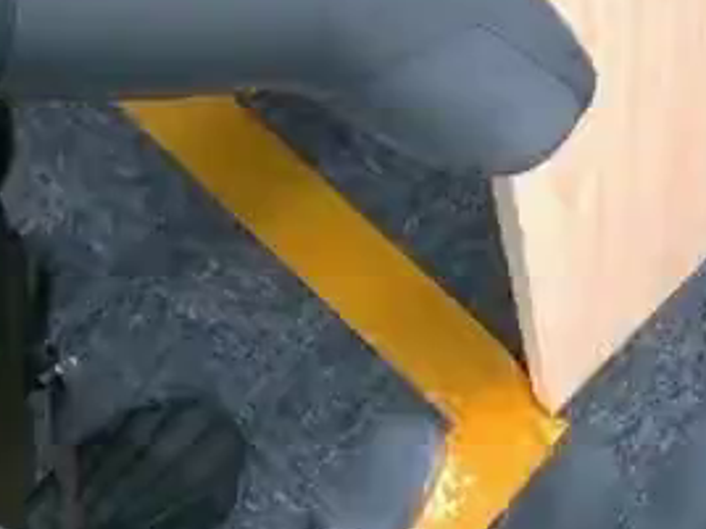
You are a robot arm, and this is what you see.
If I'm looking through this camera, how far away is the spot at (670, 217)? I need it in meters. That's 0.644 meters.
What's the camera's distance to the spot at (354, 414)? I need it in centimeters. Estimated at 78.7 centimeters.
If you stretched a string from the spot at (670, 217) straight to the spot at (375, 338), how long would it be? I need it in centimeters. The distance is about 24.6 centimeters.
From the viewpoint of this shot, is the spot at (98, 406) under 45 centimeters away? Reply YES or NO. NO
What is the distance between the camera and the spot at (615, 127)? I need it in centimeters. Roughly 50.4 centimeters from the viewpoint.
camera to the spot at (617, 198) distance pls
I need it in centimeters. That's 56.2 centimeters.
